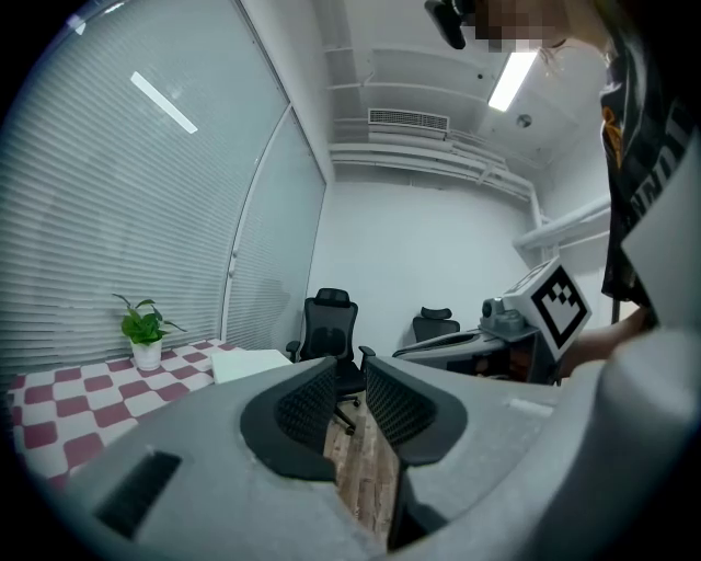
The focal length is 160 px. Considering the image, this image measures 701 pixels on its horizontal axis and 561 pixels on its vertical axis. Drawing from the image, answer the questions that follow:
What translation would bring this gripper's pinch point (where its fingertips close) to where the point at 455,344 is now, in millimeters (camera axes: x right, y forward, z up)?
(99, 38, -16)

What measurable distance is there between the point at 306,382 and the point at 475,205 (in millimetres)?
3191

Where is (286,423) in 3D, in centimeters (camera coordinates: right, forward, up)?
(-3.2, 6.2, -7.1)

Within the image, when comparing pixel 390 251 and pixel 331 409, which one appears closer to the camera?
pixel 331 409

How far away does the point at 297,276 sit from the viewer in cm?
163.3

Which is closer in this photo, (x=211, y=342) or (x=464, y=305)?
(x=211, y=342)

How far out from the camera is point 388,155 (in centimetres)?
189.4

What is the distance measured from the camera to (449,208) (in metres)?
2.182

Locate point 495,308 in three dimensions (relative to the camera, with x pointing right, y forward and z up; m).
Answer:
(0.152, 0.142, -0.032)

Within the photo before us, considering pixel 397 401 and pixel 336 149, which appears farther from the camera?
pixel 336 149

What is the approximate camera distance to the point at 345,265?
6.633 ft

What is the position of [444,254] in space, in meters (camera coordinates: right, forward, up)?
(1.257, 2.075, 0.319)

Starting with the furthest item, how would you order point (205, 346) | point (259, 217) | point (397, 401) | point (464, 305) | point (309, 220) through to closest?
point (464, 305) > point (309, 220) > point (259, 217) > point (205, 346) > point (397, 401)

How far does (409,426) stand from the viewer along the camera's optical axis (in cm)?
6.7

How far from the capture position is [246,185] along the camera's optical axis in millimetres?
769

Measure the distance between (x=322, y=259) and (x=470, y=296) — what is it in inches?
81.09

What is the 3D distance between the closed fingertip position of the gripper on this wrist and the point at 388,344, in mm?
2051

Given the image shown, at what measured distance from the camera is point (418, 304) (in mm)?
1997

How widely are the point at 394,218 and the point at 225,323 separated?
7.091 feet

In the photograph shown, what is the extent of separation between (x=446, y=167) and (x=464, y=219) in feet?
2.747

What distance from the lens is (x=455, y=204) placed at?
7.201ft

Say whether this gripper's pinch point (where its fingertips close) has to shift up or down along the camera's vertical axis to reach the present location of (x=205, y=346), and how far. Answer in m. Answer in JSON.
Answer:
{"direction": "down", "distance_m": 0.242}

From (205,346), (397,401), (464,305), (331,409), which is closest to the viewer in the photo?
(397,401)

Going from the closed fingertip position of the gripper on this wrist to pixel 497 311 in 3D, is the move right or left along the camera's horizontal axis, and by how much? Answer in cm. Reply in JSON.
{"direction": "right", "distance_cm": 14.5}

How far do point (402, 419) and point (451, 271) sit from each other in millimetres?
2384

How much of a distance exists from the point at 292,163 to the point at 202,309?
125.4 cm

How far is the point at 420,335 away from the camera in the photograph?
1.669 meters
